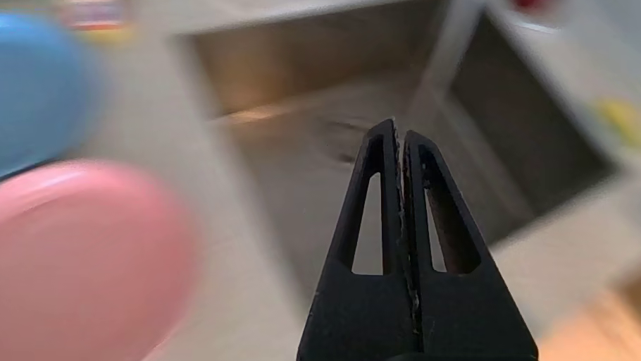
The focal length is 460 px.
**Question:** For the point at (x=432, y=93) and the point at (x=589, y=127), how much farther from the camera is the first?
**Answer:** Approximately 25.2 cm.

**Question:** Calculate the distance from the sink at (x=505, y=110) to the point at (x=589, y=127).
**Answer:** Approximately 16.3 cm.

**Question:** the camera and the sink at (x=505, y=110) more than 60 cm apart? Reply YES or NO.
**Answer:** YES.

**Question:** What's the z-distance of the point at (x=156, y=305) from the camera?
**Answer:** Approximately 42.3 cm.

